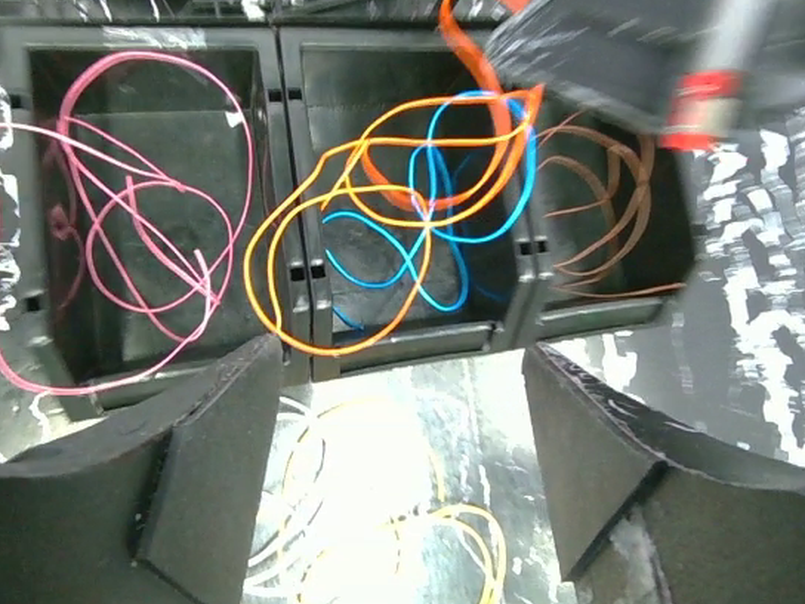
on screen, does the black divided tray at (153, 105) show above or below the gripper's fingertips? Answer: above
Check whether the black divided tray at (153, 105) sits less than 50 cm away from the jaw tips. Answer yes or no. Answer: yes
